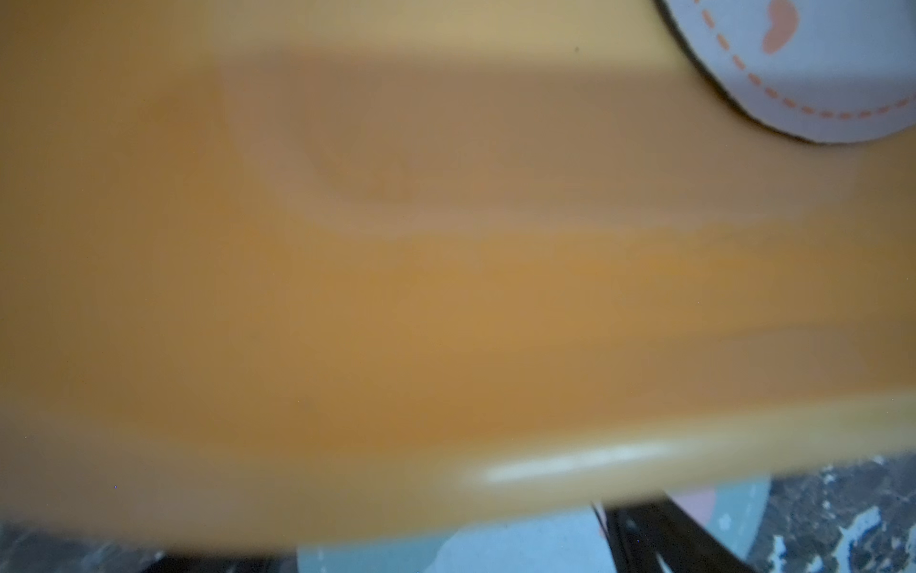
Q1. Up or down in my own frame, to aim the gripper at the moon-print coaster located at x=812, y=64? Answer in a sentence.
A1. In gripper coordinates, pointing straight at the moon-print coaster located at x=812, y=64 requires the gripper to move up.

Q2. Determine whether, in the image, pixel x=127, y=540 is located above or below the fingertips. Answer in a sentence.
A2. Pixel x=127, y=540 appears below the fingertips in the image.

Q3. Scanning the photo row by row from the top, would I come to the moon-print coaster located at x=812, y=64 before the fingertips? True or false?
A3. True.

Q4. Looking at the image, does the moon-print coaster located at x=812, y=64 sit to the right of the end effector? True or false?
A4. True.

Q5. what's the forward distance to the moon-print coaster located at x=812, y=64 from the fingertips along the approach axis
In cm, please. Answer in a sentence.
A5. The along-axis distance from the fingertips to the moon-print coaster located at x=812, y=64 works out to 5.0 cm.

